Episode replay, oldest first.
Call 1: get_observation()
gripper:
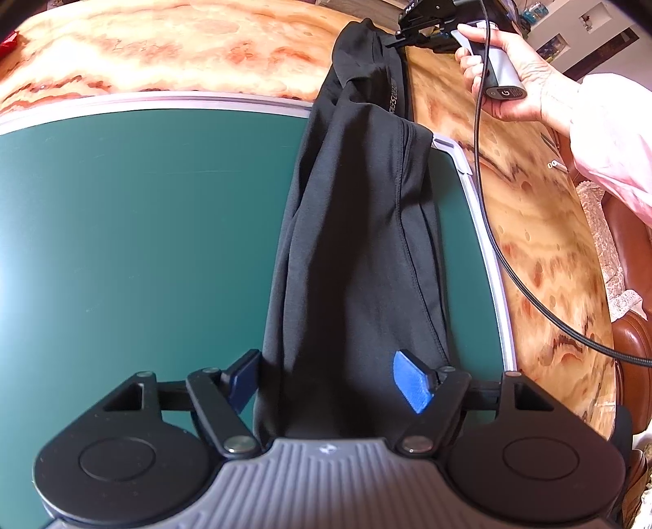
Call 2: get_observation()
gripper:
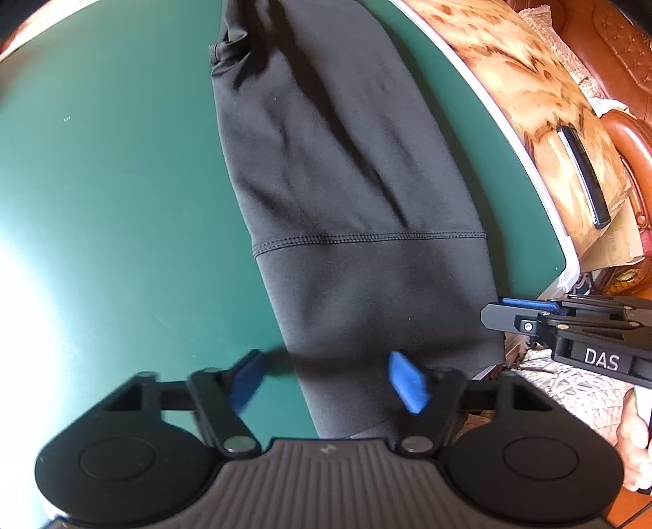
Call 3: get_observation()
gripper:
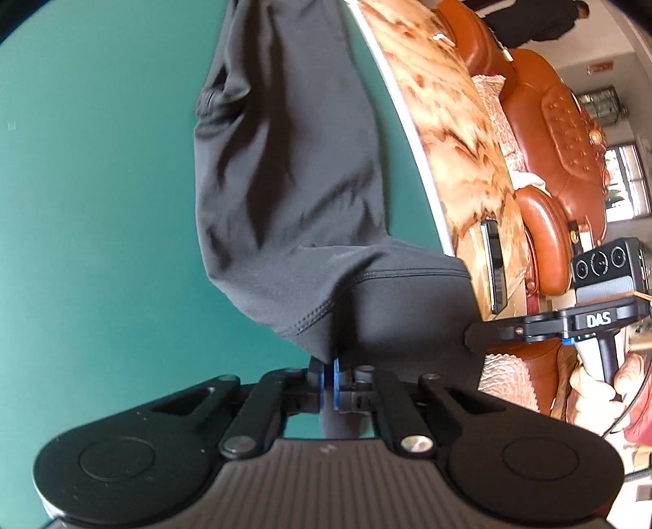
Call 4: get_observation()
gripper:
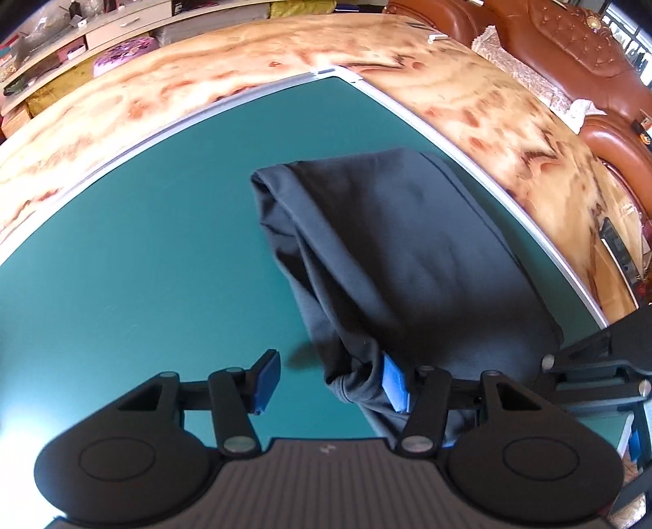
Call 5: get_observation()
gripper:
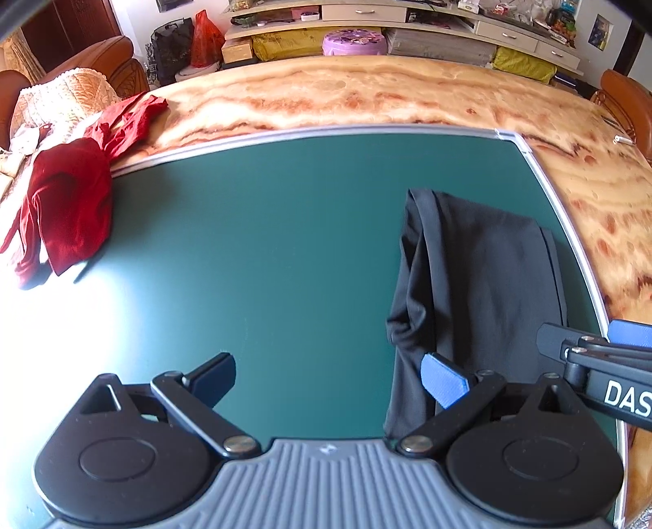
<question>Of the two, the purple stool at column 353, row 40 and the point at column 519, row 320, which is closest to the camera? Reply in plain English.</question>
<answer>Pretty sure it's the point at column 519, row 320.</answer>
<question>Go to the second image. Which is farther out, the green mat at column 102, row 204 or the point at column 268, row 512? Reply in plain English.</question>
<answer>The green mat at column 102, row 204 is farther.</answer>
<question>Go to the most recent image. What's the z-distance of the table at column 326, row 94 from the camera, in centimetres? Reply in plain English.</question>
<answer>The table at column 326, row 94 sits about 41.2cm away.</answer>
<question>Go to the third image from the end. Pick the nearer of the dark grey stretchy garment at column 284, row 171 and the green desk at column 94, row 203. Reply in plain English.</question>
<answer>Looks like the green desk.</answer>
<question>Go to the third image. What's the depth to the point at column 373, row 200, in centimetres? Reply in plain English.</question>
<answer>Roughly 26.1cm.</answer>
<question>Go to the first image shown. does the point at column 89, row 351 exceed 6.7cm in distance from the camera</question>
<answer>yes</answer>
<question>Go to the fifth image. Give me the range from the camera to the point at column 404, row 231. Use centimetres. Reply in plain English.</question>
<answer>The camera is 25.1cm from the point at column 404, row 231.</answer>
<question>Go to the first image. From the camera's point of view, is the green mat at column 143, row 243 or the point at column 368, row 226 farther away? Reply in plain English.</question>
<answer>The more distant is the point at column 368, row 226.</answer>
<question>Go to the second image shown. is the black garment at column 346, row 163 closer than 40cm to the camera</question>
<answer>yes</answer>
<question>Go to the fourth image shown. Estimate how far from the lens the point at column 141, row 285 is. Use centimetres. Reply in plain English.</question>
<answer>The depth is 17.4cm.</answer>
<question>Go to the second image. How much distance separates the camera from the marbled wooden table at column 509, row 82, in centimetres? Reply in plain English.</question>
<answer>I'd say 30.7cm.</answer>
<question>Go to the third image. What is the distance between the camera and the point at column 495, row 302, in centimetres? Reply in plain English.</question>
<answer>47.4cm or so.</answer>
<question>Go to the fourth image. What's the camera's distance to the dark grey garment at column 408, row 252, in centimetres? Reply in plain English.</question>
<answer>Roughly 19.0cm from the viewpoint.</answer>
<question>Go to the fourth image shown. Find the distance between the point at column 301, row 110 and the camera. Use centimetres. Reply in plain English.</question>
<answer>27.1cm, roughly.</answer>
